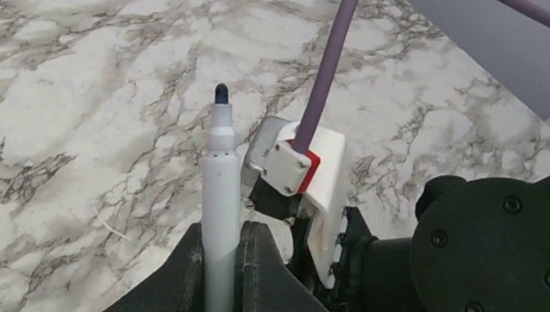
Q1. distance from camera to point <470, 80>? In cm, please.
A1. 72.1 cm

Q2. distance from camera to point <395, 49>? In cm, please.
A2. 69.6 cm

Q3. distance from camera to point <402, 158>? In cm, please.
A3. 57.9 cm

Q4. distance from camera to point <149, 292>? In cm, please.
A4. 9.1 cm

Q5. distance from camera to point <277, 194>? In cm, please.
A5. 23.7 cm

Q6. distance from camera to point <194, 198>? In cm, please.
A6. 45.0 cm

